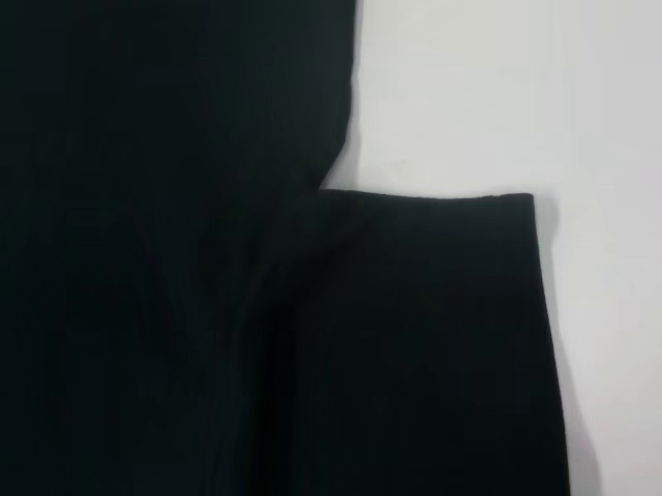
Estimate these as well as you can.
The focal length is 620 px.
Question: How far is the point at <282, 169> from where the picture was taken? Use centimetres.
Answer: Its depth is about 25.6 centimetres.

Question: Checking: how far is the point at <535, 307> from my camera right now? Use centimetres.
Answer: About 21.1 centimetres.

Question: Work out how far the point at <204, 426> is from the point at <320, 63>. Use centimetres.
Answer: They're about 15.4 centimetres apart.

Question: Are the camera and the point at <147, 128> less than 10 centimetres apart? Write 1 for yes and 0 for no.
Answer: 0

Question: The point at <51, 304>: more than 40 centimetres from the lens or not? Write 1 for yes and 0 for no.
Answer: 0

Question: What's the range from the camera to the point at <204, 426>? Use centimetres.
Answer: Depth: 23.1 centimetres.

